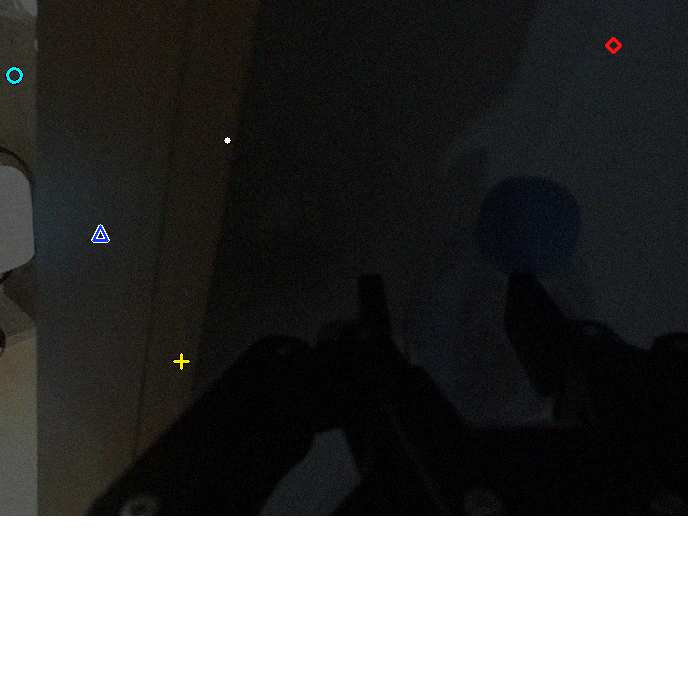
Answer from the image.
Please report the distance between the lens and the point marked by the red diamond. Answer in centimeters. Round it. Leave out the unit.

30

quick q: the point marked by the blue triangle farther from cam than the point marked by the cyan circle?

No.

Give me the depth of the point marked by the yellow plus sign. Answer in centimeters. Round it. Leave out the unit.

13

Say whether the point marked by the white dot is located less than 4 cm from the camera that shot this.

No.

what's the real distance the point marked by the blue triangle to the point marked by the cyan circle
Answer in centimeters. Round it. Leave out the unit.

65

